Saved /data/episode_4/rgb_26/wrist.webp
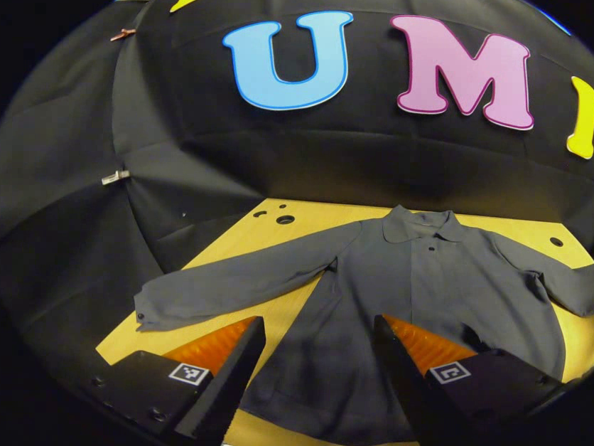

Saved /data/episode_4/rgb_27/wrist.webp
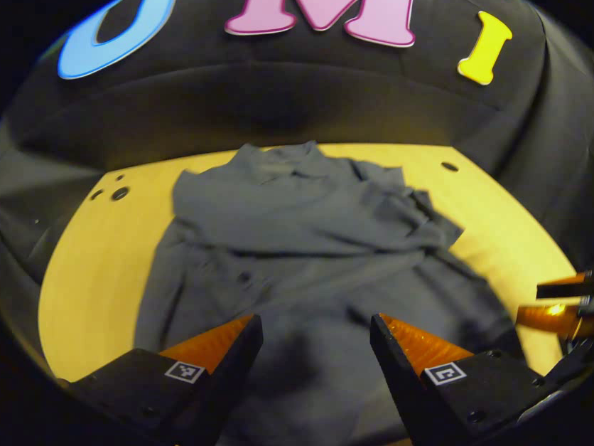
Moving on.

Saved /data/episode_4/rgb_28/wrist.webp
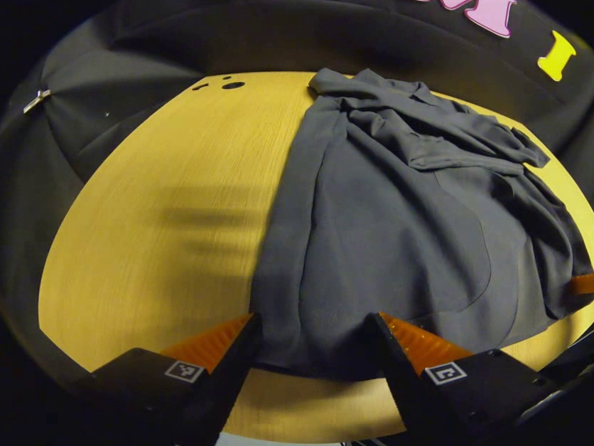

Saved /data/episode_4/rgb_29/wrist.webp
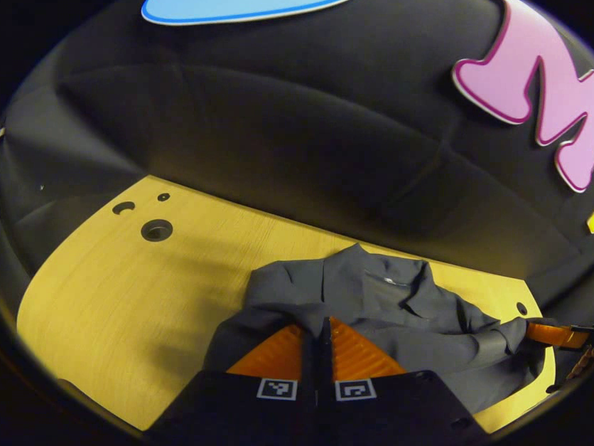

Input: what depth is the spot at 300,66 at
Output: About 174 mm
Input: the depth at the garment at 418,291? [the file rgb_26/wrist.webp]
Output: About 329 mm
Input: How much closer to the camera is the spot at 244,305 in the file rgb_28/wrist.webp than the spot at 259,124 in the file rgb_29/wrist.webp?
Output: 93 mm
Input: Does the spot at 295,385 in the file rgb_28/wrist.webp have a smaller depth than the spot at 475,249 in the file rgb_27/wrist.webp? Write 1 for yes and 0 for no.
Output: 1
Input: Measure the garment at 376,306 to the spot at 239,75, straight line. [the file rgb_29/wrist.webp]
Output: About 373 mm
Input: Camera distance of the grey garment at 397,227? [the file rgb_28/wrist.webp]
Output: About 180 mm
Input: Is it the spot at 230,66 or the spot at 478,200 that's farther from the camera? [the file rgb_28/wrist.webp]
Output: The spot at 230,66
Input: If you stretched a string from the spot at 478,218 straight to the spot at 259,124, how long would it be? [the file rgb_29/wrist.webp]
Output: About 343 mm
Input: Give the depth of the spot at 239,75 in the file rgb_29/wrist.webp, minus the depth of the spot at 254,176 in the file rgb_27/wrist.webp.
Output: -230 mm
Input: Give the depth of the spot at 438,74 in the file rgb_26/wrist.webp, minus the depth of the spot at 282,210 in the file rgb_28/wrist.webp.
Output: 108 mm
